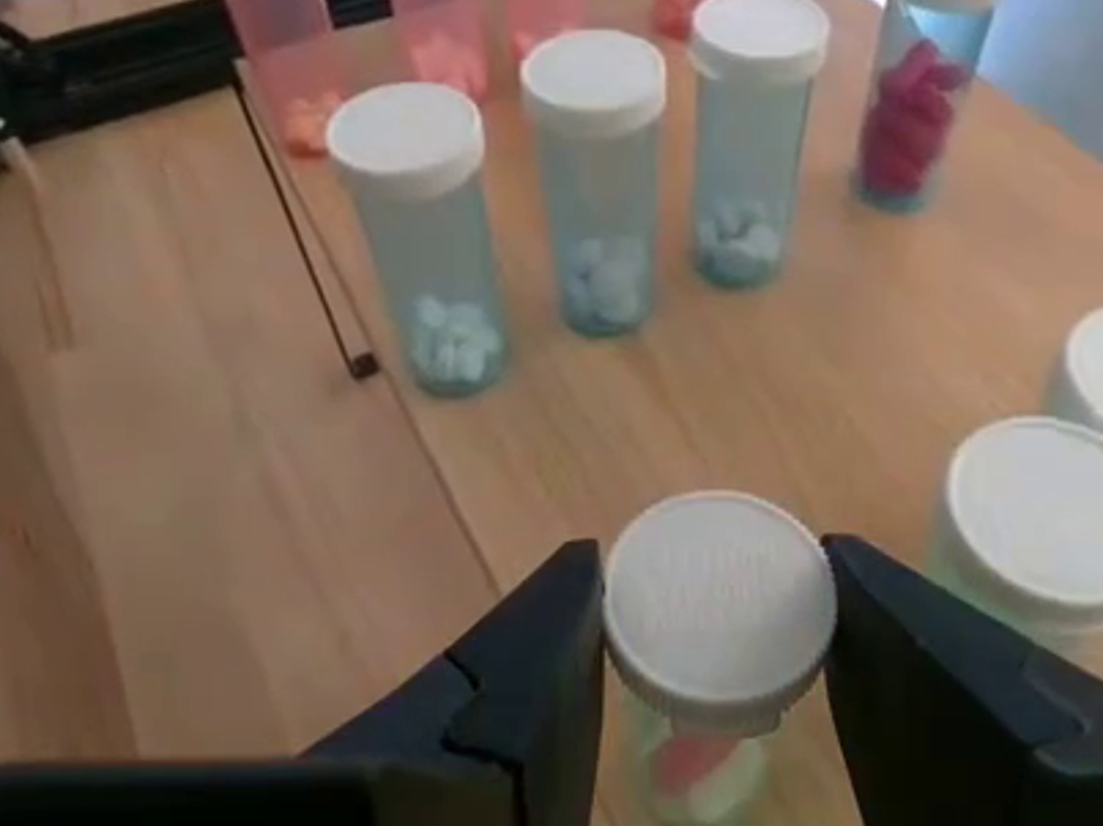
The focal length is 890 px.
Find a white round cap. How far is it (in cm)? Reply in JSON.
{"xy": [718, 573], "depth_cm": 9.5}
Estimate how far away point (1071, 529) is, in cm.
10.2
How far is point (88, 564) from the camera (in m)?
0.335
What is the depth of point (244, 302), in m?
0.419
